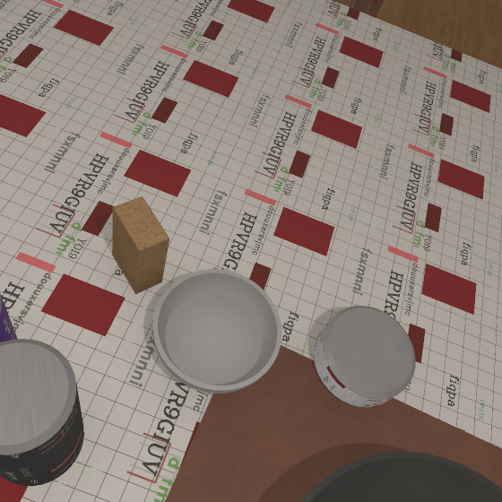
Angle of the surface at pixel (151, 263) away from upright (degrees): 0
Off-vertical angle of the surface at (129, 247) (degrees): 0
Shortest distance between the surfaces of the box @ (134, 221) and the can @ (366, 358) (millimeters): 150
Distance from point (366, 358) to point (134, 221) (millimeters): 225
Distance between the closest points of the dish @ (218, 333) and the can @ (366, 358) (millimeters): 36
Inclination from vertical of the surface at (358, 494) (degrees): 49
